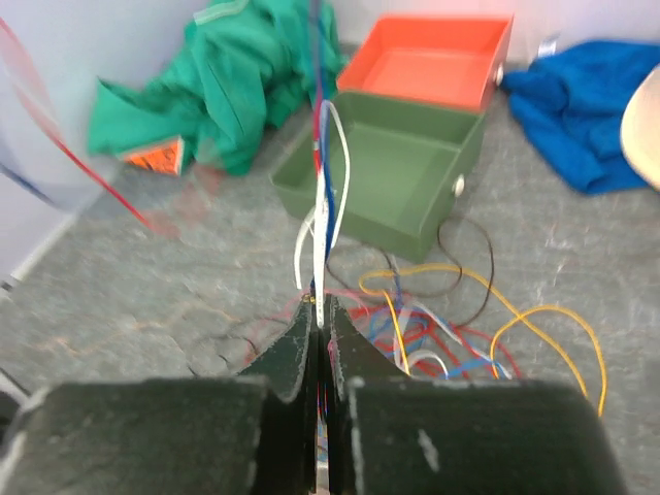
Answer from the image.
I want to know how far the surface at (231, 137) is from the camera. Answer: 519 mm
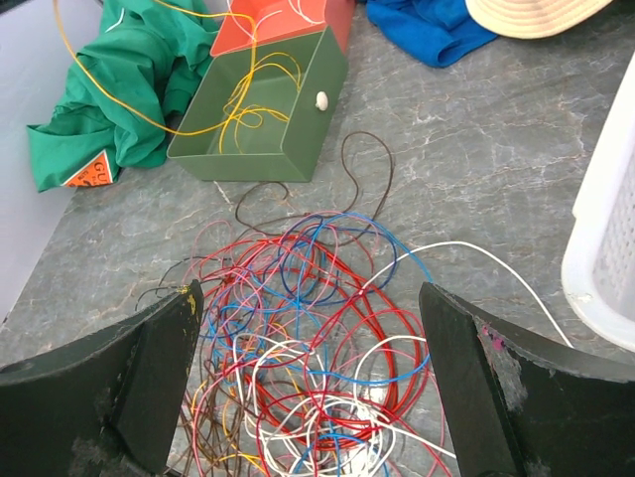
I want to know how far the surface at (581, 395) is from the camera. Answer: 60 mm
